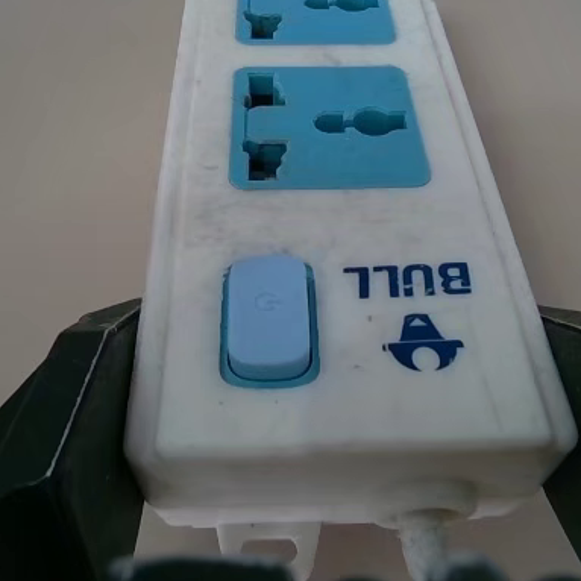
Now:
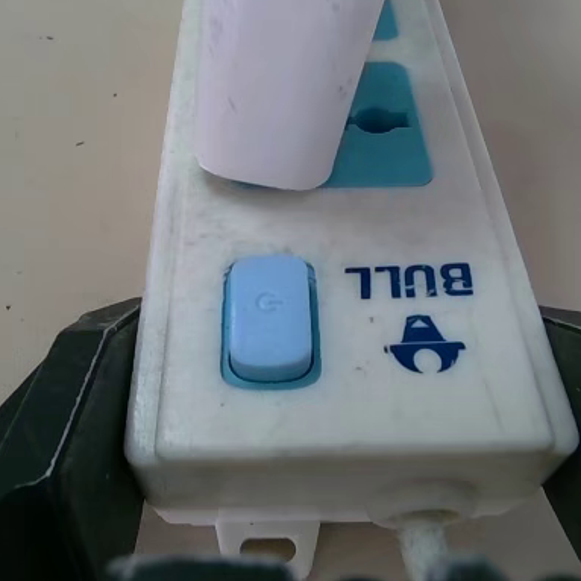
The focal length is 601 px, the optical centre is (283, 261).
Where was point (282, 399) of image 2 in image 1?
moved
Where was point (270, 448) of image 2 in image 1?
moved
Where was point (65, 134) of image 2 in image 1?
[104, 122]
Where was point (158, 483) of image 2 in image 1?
on the gripper
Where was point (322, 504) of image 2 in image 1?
on the gripper
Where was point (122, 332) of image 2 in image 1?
on the gripper
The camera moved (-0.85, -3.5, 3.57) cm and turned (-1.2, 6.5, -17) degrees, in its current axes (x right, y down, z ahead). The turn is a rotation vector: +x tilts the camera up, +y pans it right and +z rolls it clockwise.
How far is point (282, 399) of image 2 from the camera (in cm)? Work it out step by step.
Same point in image 1: it moved, so can't triangulate
Depth ~ 7.5 cm
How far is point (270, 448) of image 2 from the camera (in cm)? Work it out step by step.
Same point in image 1: it moved, so can't triangulate
Depth ~ 7.1 cm
